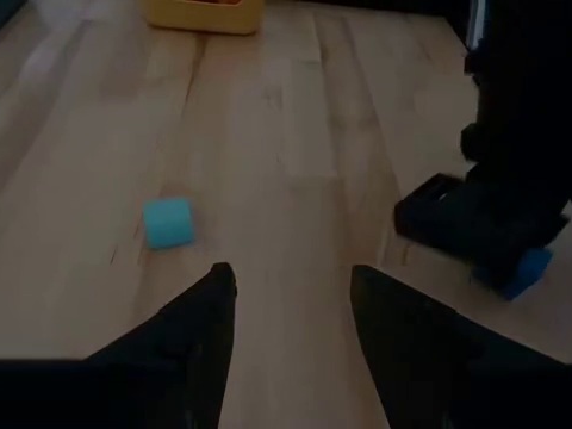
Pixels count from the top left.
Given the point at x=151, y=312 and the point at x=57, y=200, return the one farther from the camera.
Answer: the point at x=57, y=200
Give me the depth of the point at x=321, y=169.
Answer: 318 millimeters
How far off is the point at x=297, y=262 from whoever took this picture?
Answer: 255 millimeters
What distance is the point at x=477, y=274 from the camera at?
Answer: 266 millimeters
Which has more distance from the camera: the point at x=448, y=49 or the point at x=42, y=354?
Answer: the point at x=448, y=49
